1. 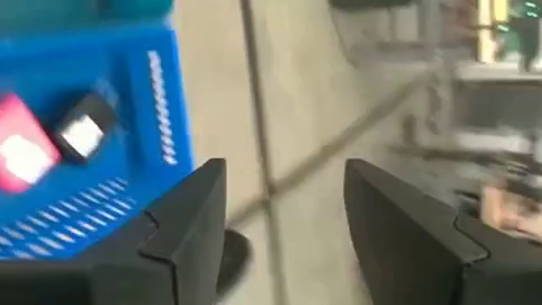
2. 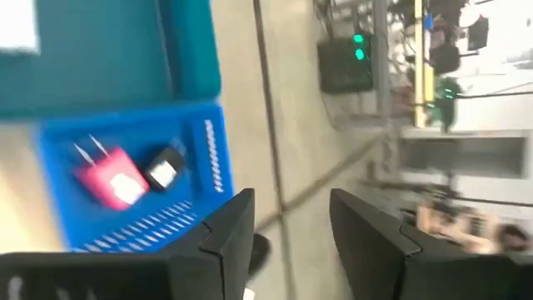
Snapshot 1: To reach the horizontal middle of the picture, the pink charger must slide right.
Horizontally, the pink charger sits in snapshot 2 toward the left.
